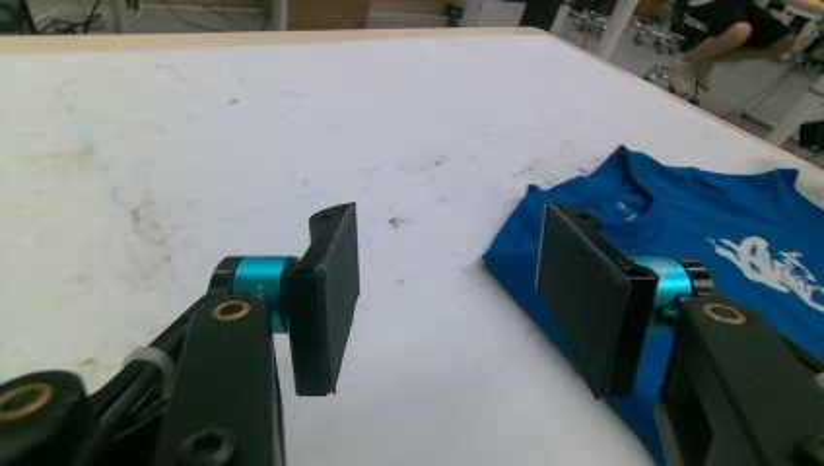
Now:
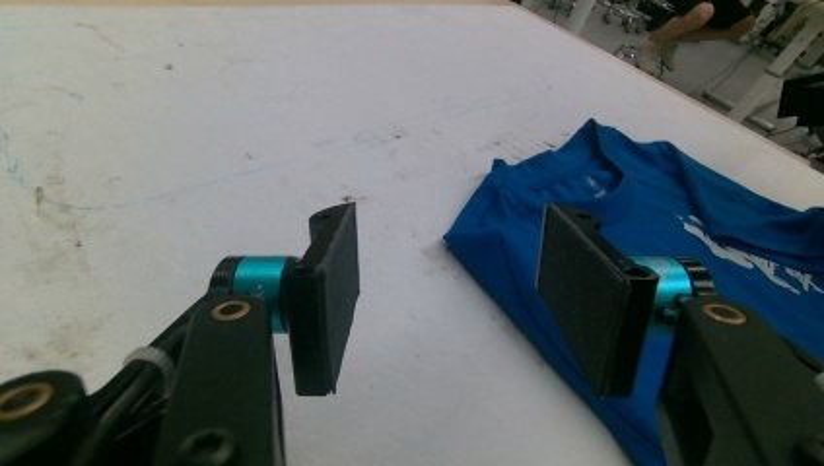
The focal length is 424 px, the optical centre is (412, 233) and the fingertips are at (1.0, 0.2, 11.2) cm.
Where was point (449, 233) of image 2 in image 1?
[487, 253]
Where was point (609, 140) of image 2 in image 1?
[639, 165]
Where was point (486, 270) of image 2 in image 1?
[522, 287]
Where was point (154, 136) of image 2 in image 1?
[224, 164]
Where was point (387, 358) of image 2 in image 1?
[432, 365]
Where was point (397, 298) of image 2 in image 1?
[440, 311]
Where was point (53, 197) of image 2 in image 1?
[146, 217]
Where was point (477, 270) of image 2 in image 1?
[512, 288]
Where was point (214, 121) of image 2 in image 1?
[274, 150]
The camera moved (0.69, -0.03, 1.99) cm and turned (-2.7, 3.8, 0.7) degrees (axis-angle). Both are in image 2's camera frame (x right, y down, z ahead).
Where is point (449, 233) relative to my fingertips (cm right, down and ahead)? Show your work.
Match in image 1: (487, 253)
Lens distortion: small
Corrected for the turn = (487, 253) rotated by (2.7, -3.8, -0.7) degrees = (458, 232)
Shift in x = 458 - 449 = 9 px, too small to triangulate
Estimated depth ≈ 20.6 cm
Right of the camera = (x - centre x) * depth / focal length = (449 - 412) * 20.6 / 424 = 1.8 cm
Down from the camera = (y - centre y) * depth / focal length = (233 - 233) * 20.6 / 424 = 0.0 cm
Offset = (right, down, depth) - fingertips = (1.8, 0.0, 20.6) - (1.0, 0.2, 11.2) = (0.8, -0.2, 9.4) cm
Is that point where the fingertips would close? no
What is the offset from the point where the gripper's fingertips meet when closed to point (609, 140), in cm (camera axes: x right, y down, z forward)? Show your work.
Match in image 1: (639, 165)
Lens distortion: small
Corrected for the turn = (639, 165) rotated by (2.7, -3.8, -0.7) degrees = (605, 144)
Shift in x = 605 - 609 = -4 px, too small to triangulate
Estimated depth ≈ 32.3 cm
Right of the camera = (x - centre x) * depth / focal length = (609 - 412) * 32.3 / 424 = 15.0 cm
Down from the camera = (y - centre y) * depth / focal length = (140 - 233) * 32.3 / 424 = -7.1 cm
Offset = (right, down, depth) - fingertips = (15.0, -7.1, 32.3) - (1.0, 0.2, 11.2) = (14.0, -7.3, 21.1) cm
Is that point where the fingertips would close? no
